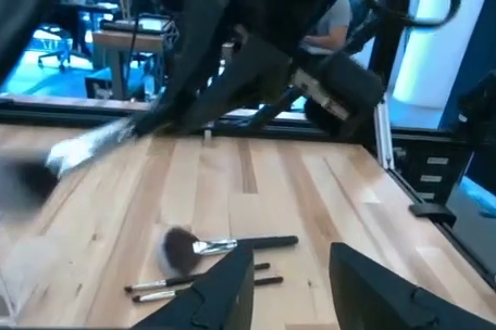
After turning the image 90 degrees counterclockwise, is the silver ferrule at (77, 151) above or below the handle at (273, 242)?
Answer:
below
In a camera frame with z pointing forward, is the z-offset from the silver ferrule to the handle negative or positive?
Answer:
positive
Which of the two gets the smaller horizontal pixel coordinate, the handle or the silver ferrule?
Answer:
the silver ferrule
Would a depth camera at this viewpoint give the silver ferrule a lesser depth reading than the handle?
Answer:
yes
